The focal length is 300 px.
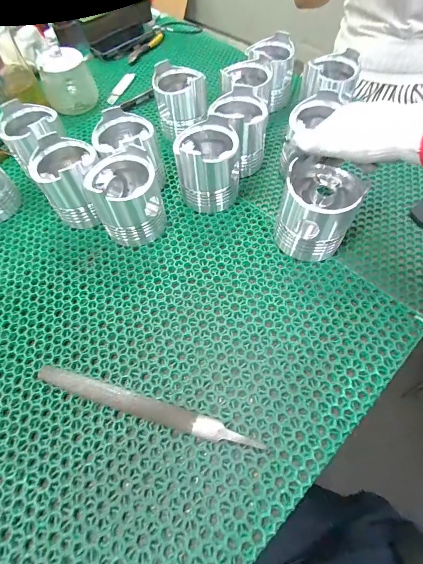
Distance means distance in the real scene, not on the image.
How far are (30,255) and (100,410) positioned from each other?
0.788ft

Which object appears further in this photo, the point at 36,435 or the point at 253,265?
the point at 253,265

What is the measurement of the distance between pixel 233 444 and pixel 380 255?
28.9 cm

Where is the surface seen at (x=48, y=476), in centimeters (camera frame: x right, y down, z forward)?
(-14.9, 17.8, 27.7)

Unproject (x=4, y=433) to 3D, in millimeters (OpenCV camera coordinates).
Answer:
(-204, 149, 299)

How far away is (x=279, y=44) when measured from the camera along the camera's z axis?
0.515m

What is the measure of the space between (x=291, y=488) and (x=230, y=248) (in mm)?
266

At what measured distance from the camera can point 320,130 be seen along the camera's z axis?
0.341 meters

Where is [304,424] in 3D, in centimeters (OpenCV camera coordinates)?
(8.9, 13.6, 28.9)

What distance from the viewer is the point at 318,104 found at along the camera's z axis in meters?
0.406

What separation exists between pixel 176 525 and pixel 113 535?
0.054 metres

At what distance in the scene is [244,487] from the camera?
0.875 feet

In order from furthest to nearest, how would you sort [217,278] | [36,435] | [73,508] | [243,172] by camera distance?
[243,172]
[217,278]
[36,435]
[73,508]

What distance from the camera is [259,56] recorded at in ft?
1.611

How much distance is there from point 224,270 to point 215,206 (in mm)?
117

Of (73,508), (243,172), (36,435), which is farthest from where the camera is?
(243,172)

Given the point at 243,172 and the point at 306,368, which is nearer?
the point at 306,368

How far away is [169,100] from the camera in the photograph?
484mm

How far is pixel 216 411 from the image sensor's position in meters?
0.299

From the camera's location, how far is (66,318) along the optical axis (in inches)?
14.25

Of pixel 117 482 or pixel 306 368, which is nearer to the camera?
pixel 117 482

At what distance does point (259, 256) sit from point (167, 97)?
0.303m

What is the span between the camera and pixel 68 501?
0.268 m
